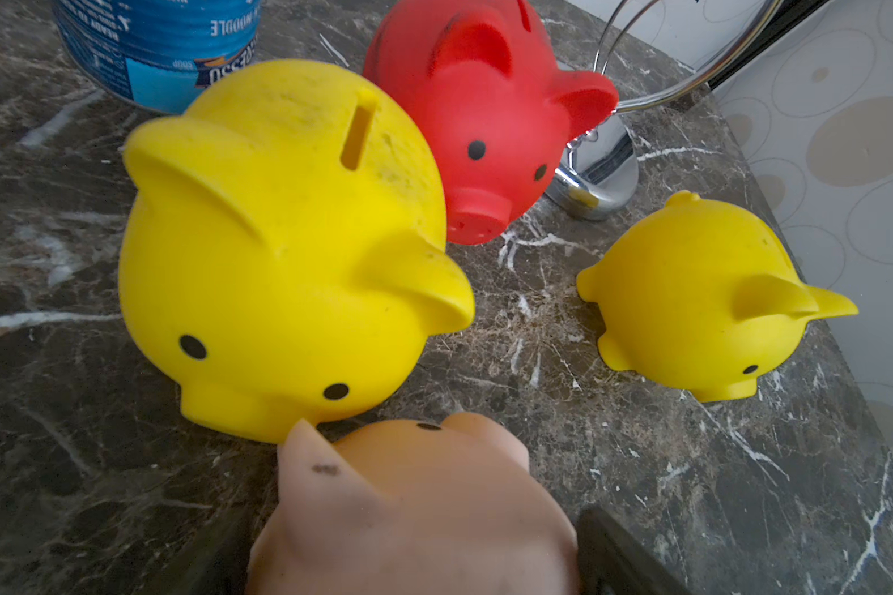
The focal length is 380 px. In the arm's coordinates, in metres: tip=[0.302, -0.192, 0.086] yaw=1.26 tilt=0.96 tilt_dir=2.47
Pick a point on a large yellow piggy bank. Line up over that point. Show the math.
Large yellow piggy bank: pixel (292, 283)
Where the gripper would land: (410, 529)
Offset right in the picture: about -0.037 m
Offset up in the picture: about 0.050 m
Picture right, in the arm's axes = (cos(yaw), sin(yaw)) = (cos(1.26), sin(1.26)) = (0.306, 0.952)
Picture up, in the arm's axes = (-sin(yaw), cos(yaw)) = (-0.952, 0.306)
Move = offset right * picture right + offset up * picture up = -0.037 * (0.306, 0.952) + 0.050 * (-0.952, 0.306) = (-0.059, -0.020) m
Target = tip + move = (0.302, -0.192) + (-0.059, -0.020) = (0.243, -0.212) m
Distance to move = sqrt((-0.059)^2 + (-0.020)^2) = 0.062 m
Lined up to begin with (within 0.02 m)? 0.062 >= 0.02, so no
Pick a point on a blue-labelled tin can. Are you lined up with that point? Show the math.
Blue-labelled tin can: pixel (156, 35)
Where the gripper would land: (410, 529)
Offset right in the picture: about -0.094 m
Offset up in the picture: about 0.165 m
Picture right, in the arm's axes = (cos(yaw), sin(yaw)) = (cos(1.26), sin(1.26)) = (0.306, 0.952)
Picture up, in the arm's axes = (-sin(yaw), cos(yaw)) = (-0.952, 0.306)
Move = offset right * picture right + offset up * picture up = -0.094 * (0.306, 0.952) + 0.165 * (-0.952, 0.306) = (-0.186, -0.039) m
Target = tip + move = (0.302, -0.192) + (-0.186, -0.039) = (0.116, -0.231) m
Distance to move = sqrt((-0.186)^2 + (-0.039)^2) = 0.190 m
Lined up (within 0.02 m)? 0.190 >= 0.02, so no
